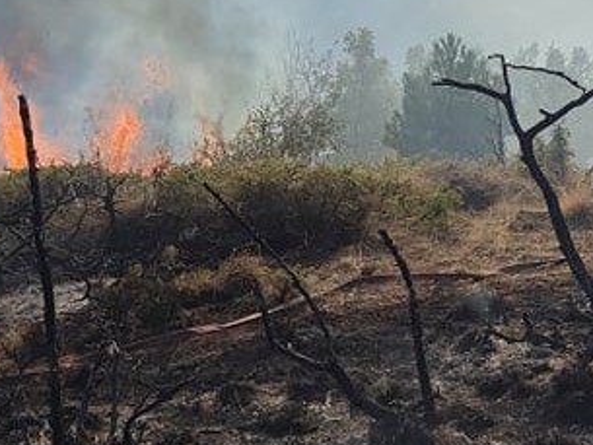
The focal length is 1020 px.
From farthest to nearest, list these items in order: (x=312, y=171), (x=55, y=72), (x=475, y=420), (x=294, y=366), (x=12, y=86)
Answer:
(x=55, y=72), (x=12, y=86), (x=312, y=171), (x=294, y=366), (x=475, y=420)

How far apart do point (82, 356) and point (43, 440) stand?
4.20 ft

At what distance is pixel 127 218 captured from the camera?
344 inches

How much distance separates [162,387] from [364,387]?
1085 millimetres

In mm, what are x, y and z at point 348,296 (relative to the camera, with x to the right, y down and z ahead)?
(373, 496, 7036)

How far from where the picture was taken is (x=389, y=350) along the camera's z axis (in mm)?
6002

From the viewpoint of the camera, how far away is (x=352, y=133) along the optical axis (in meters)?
32.3

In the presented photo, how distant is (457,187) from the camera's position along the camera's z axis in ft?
36.1

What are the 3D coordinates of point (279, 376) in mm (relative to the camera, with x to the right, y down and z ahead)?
(-75, 826, 5733)

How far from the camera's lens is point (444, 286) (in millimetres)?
7117

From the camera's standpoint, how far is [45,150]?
20675mm

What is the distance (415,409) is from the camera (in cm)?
494

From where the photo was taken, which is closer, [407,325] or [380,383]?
[380,383]

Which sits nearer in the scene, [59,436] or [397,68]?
[59,436]

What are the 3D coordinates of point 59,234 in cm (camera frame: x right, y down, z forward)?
(-191, 7, 879)

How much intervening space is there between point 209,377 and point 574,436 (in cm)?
206

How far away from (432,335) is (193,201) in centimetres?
314

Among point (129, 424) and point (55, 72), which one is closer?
point (129, 424)

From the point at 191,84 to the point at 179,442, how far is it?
3877cm

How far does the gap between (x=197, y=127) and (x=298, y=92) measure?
17.3 ft

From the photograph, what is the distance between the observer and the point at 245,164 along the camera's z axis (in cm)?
942

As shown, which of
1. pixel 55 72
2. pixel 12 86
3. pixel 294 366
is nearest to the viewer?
pixel 294 366

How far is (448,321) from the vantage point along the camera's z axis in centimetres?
635
